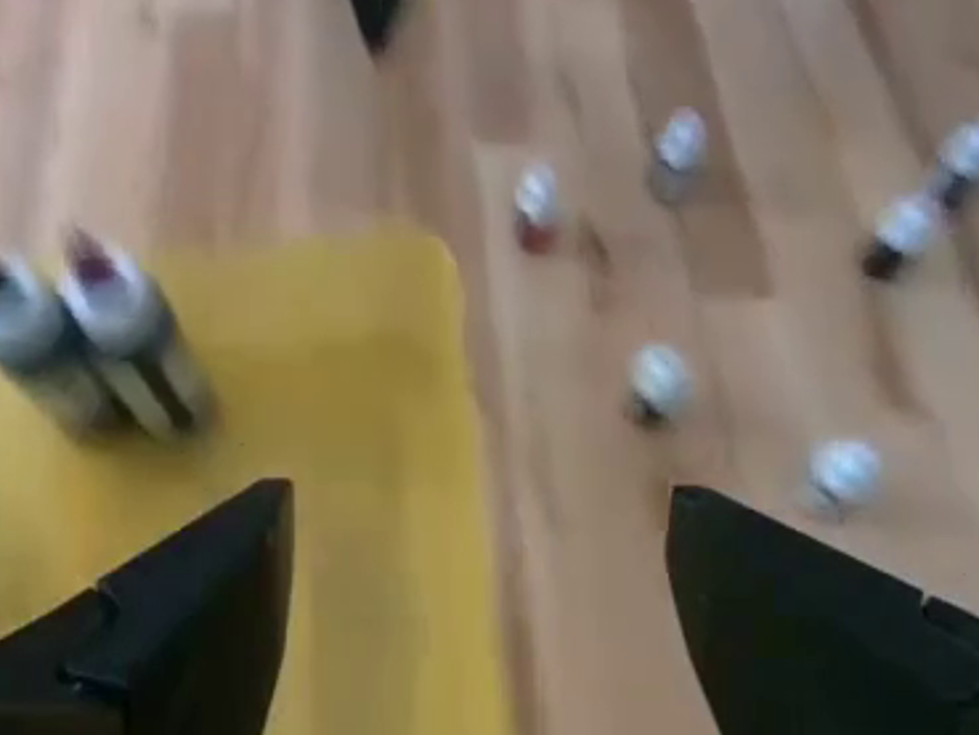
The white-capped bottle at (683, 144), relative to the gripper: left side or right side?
Right
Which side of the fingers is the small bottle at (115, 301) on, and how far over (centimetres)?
11 centimetres to the left
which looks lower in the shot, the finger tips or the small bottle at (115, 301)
The finger tips
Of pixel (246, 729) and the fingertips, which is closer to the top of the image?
The fingertips
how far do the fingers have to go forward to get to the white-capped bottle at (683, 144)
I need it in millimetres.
Around 310 millimetres
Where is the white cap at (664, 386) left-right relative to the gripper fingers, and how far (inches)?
3 inches to the right
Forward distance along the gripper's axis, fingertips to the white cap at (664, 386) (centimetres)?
Around 22 centimetres
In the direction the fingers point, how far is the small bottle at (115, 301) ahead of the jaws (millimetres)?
Around 183 millimetres
